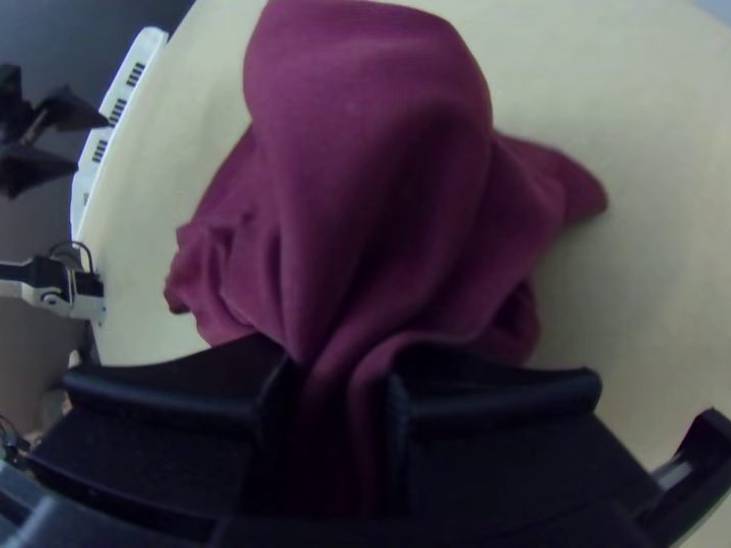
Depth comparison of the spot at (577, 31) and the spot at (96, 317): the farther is the spot at (96, 317).
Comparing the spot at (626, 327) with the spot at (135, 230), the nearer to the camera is the spot at (626, 327).
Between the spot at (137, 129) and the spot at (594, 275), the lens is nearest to the spot at (594, 275).
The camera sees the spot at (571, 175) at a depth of 133 millimeters.
